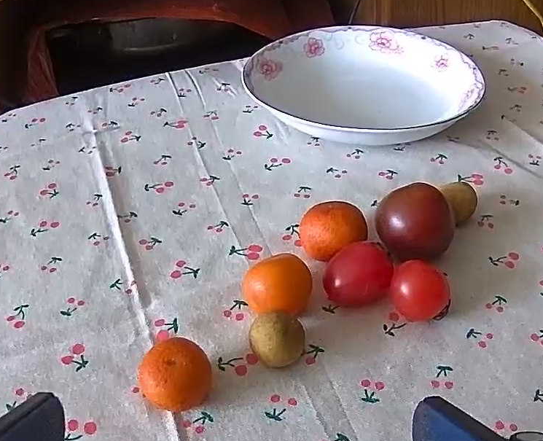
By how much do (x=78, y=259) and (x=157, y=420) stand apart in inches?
4.56

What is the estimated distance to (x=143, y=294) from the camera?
0.27 meters

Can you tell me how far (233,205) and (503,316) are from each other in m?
0.16

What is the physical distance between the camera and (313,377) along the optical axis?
0.733 ft

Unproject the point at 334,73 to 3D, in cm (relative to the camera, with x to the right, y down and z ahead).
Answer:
(5.2, -12.1, 43.3)

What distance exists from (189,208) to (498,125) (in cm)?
23.4

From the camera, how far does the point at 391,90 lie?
41.2cm

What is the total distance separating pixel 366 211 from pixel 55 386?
7.56 inches

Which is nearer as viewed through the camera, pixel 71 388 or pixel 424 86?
pixel 71 388

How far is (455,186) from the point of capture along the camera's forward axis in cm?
29.0

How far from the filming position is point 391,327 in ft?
0.80

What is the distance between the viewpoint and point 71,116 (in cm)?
41.7

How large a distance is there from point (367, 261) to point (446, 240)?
48mm

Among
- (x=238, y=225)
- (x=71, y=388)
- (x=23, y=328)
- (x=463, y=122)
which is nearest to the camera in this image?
(x=71, y=388)

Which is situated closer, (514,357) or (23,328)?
(514,357)

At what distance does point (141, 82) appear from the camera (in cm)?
44.6

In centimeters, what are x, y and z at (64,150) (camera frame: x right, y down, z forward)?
(-15.1, -5.4, 37.8)

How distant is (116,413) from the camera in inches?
8.29

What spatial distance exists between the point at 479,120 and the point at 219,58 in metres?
0.28

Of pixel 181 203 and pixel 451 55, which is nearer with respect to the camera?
pixel 181 203

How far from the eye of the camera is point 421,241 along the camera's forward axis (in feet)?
0.85

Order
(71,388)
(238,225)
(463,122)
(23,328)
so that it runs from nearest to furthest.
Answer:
(71,388) < (23,328) < (238,225) < (463,122)

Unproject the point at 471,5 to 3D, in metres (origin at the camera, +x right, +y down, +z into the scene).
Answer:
(0.207, -0.225, 0.503)
